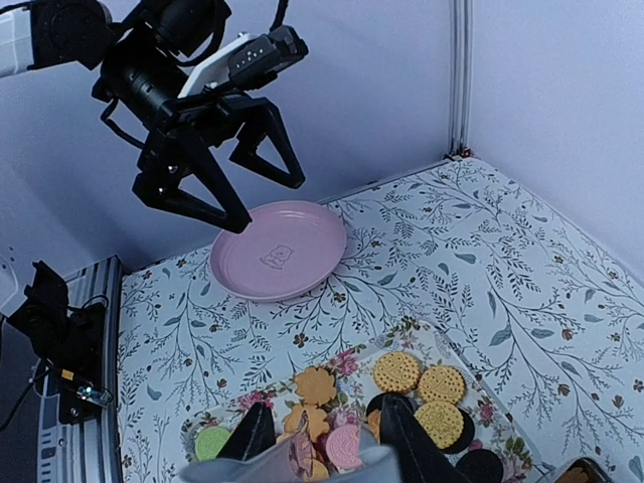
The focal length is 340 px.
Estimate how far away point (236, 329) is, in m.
0.408
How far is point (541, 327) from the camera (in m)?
0.342
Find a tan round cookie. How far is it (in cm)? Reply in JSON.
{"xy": [439, 418], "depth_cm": 27.2}
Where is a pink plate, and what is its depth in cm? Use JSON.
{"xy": [292, 247], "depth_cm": 50.1}
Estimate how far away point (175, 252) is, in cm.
60.4
